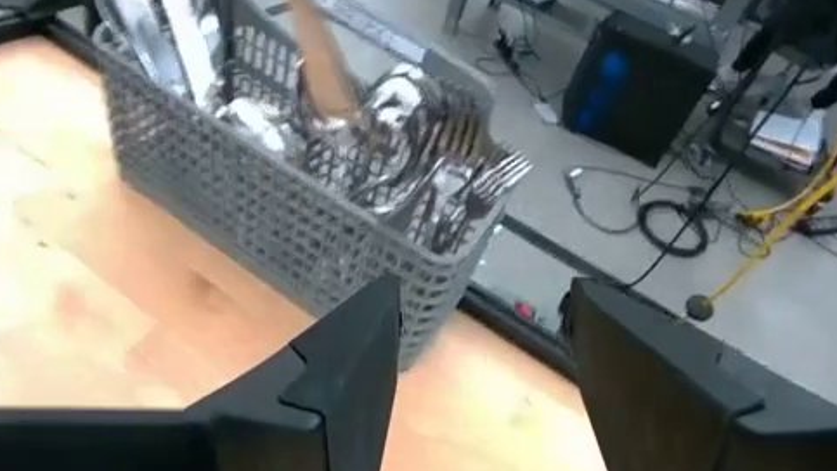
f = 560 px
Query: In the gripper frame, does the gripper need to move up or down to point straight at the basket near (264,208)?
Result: down
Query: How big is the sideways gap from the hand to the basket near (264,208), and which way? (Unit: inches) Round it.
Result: 5 inches to the left
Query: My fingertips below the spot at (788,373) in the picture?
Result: no
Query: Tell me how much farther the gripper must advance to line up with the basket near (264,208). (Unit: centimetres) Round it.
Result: 27 centimetres
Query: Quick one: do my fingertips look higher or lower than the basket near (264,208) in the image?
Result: lower
